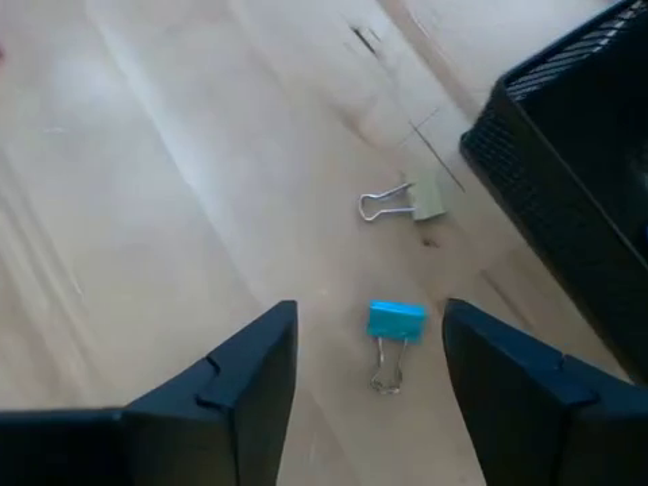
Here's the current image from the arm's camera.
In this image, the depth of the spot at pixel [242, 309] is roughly 132 mm.
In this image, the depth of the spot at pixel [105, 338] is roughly 133 mm.
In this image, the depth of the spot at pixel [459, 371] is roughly 95 mm.
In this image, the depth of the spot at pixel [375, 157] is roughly 139 mm.
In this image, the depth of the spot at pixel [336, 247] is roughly 134 mm.
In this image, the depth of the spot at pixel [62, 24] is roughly 157 mm.
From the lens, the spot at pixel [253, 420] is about 67 mm away.
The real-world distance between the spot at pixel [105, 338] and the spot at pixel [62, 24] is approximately 111 mm.
